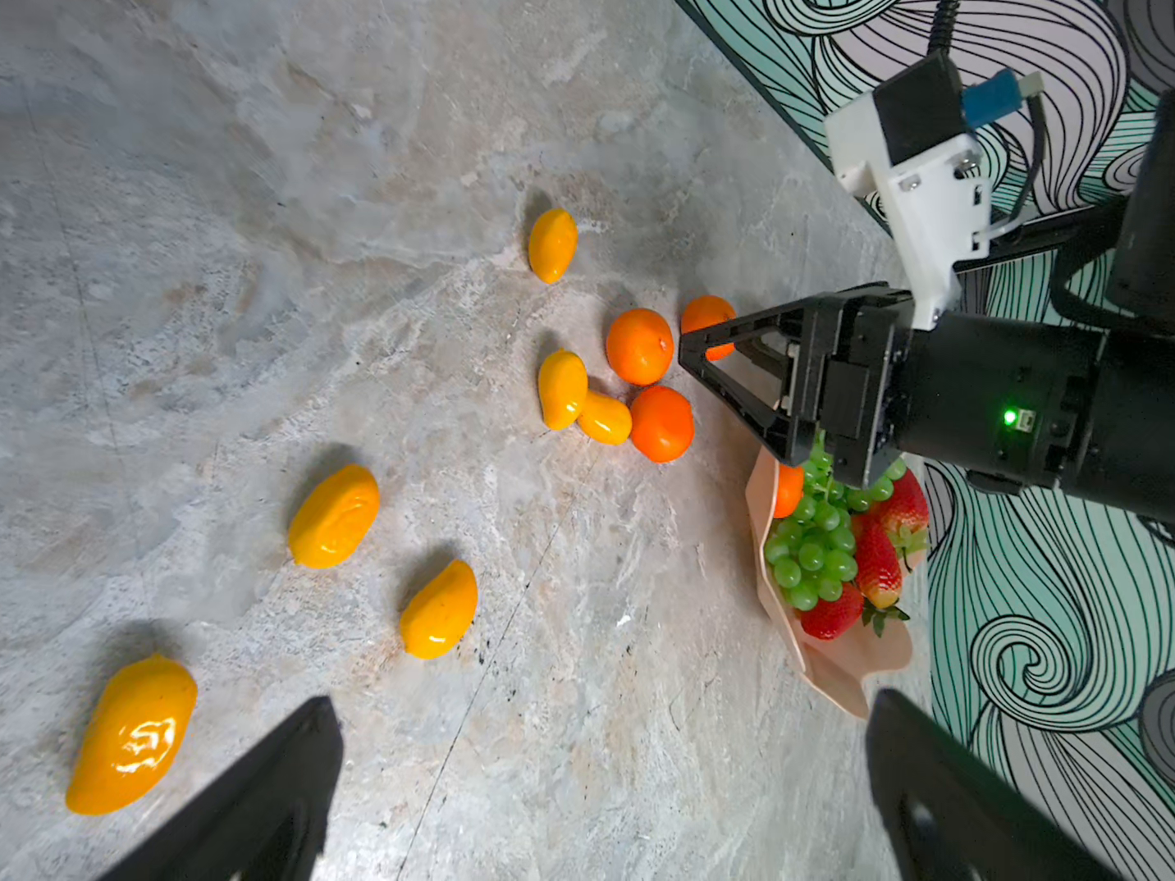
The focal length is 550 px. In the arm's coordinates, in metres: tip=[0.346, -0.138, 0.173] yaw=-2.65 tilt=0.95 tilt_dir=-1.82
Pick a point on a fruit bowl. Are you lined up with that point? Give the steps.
Fruit bowl: at (834, 664)
Spot straight below the gripper: (314, 598)
Gap right in the image: about 0.348 m
Gap up in the image: about -0.075 m
Image right, in the arm's axes = (cos(yaw), sin(yaw)) = (cos(-2.65), sin(-2.65)) = (-0.882, -0.472)
Image up, in the arm's axes = (-sin(yaw), cos(yaw)) = (0.472, -0.882)
Move = gap right * image right + gap up * image up = 0.348 * (-0.882, -0.472) + (-0.075) * (0.472, -0.882) = (-0.342, -0.098) m
New position = tip + move = (0.346, -0.138) + (-0.342, -0.098) = (0.004, -0.236) m
Distance to move = sqrt((-0.342)^2 + (-0.098)^2) = 0.356 m
Lined up (within 0.02 m)? 0.356 >= 0.02, so no
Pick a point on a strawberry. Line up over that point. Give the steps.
Strawberry: at (877, 578)
Spot straight below the gripper: (314, 598)
Gap right in the image: about 0.363 m
Gap up in the image: about -0.017 m (as if seen from straight overhead; perspective puts the point's pixel above the landing spot)
Image right, in the arm's axes = (cos(yaw), sin(yaw)) = (cos(-2.65), sin(-2.65)) = (-0.882, -0.472)
Image up, in the arm's axes = (-sin(yaw), cos(yaw)) = (0.472, -0.882)
Move = gap right * image right + gap up * image up = 0.363 * (-0.882, -0.472) + (-0.017) * (0.472, -0.882) = (-0.328, -0.156) m
New position = tip + move = (0.346, -0.138) + (-0.328, -0.156) = (0.018, -0.294) m
Distance to move = sqrt((-0.328)^2 + (-0.156)^2) = 0.363 m
Lined up before the move (within 0.02 m)? 0.363 >= 0.02, so no
